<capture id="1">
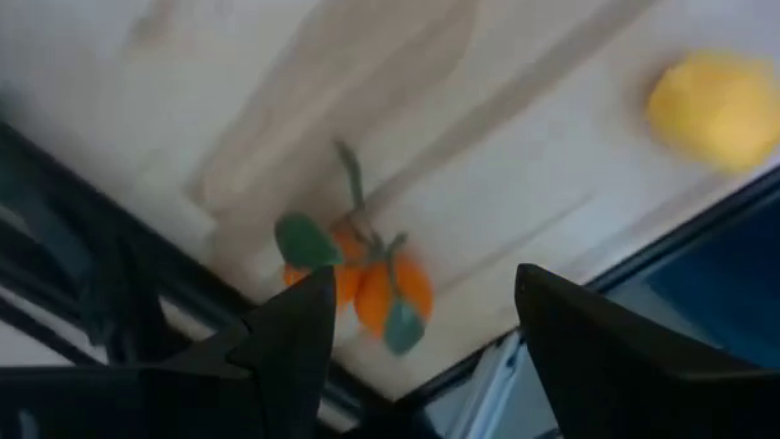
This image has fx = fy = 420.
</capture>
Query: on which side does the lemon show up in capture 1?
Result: right
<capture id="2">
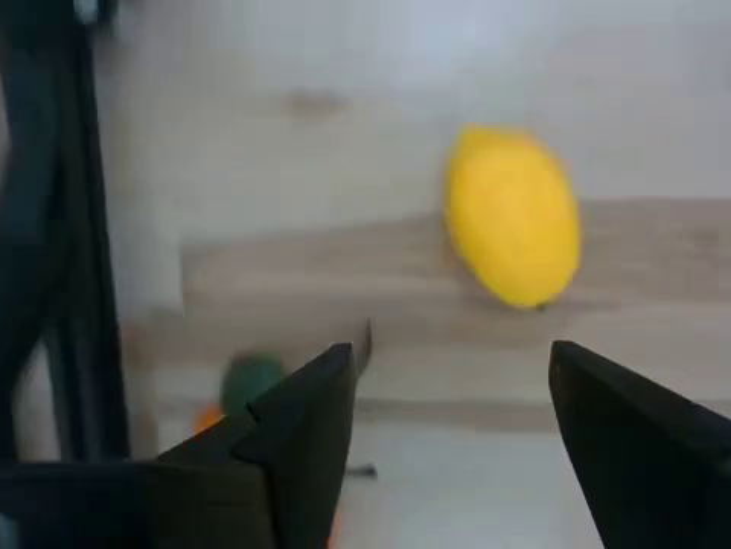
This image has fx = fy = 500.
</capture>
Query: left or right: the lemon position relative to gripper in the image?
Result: right
